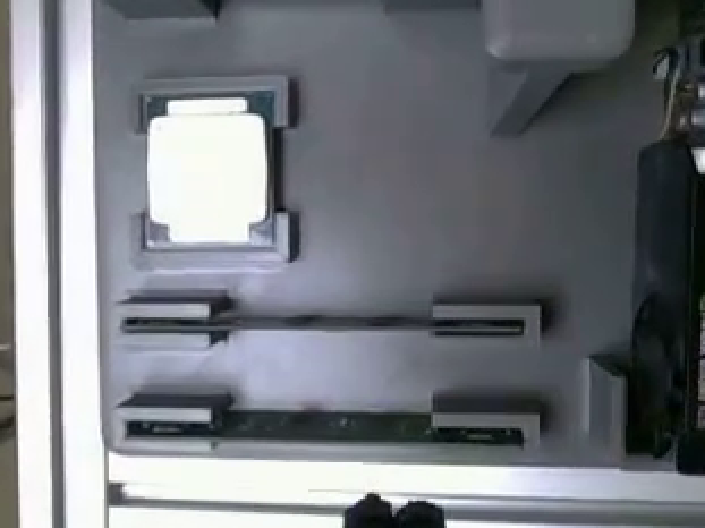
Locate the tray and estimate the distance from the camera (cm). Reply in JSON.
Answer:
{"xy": [350, 259], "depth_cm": 31.5}

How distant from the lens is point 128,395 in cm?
32.5

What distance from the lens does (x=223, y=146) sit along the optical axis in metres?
0.305

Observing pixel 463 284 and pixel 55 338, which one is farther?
pixel 55 338

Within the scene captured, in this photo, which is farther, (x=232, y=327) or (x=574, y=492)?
(x=574, y=492)

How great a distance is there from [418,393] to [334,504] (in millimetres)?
56

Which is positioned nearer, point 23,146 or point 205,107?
point 205,107

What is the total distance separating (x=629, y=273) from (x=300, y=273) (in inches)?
4.43

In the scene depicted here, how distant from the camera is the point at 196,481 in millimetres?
334

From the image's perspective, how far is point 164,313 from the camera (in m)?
0.301

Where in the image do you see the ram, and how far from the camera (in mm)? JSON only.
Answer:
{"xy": [327, 422], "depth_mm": 311}

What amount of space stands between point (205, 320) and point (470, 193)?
0.101 metres

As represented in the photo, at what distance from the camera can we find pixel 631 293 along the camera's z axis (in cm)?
30.4

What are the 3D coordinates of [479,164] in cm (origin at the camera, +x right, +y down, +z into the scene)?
(4.3, -3.4, 30.9)

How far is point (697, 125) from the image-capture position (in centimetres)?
24.3

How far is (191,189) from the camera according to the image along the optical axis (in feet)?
1.005

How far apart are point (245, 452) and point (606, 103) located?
0.173 meters

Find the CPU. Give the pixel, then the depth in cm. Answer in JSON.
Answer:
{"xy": [211, 173], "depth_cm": 30.5}

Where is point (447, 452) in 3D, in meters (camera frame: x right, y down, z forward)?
(0.032, 0.063, 0.298)

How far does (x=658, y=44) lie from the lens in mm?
298
